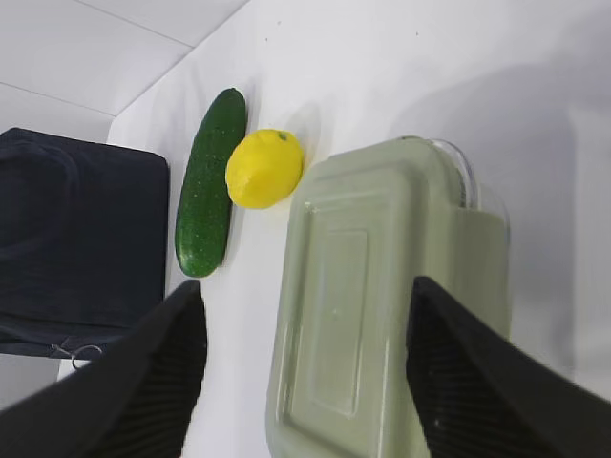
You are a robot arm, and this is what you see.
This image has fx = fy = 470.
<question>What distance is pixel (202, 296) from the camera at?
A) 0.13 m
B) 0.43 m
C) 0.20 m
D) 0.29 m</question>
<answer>B)</answer>
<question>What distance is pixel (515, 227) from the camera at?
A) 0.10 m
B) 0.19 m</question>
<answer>B)</answer>
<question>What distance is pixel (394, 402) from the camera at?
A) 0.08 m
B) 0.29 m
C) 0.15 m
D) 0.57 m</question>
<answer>C)</answer>
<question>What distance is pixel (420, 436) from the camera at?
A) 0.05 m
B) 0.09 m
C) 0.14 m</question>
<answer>C)</answer>
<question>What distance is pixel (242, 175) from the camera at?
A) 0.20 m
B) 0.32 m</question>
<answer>B)</answer>
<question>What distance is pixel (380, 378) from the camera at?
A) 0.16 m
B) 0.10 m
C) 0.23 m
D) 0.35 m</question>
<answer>A)</answer>
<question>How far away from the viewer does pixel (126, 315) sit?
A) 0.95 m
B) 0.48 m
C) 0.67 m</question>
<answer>B)</answer>
